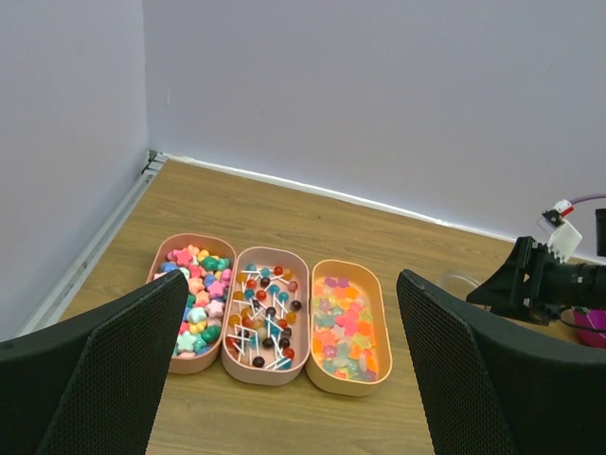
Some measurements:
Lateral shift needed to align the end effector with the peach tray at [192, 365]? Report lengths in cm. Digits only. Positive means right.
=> -11.6
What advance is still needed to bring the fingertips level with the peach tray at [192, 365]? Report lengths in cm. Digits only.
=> 6.5
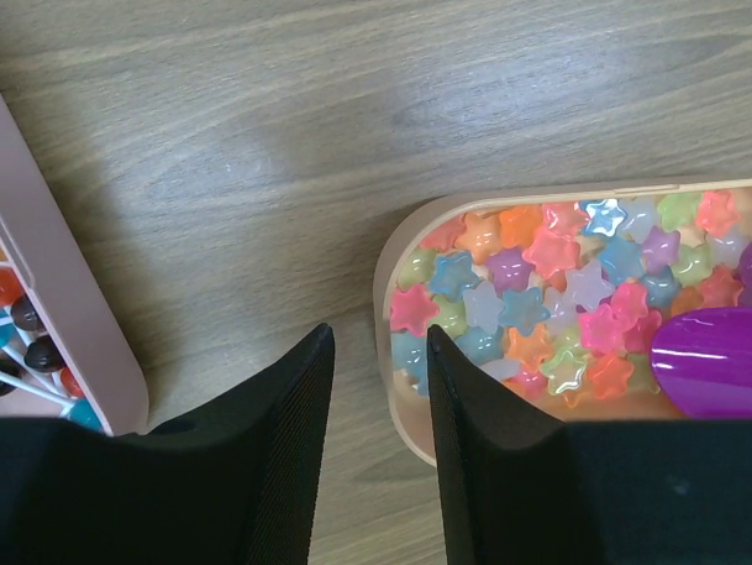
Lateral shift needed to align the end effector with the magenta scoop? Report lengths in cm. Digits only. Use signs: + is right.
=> +13.4
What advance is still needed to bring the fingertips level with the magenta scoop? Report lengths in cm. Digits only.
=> 1.4
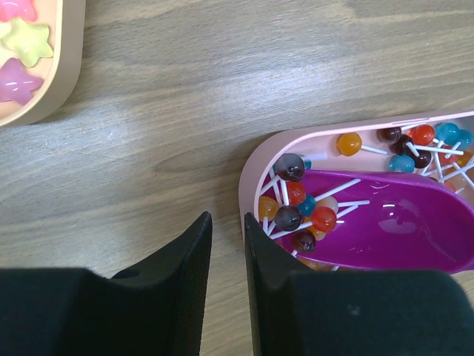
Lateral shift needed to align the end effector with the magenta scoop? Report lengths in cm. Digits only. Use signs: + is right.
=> +11.4
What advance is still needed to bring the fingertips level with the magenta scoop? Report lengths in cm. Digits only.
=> 1.0
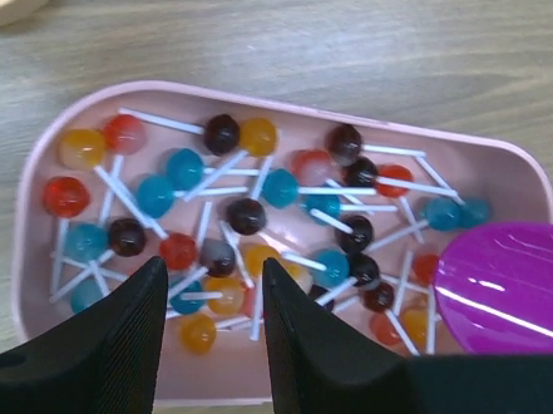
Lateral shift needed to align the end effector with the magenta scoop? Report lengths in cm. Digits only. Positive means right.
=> +10.8
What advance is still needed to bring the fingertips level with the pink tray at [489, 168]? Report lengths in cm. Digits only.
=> 6.3
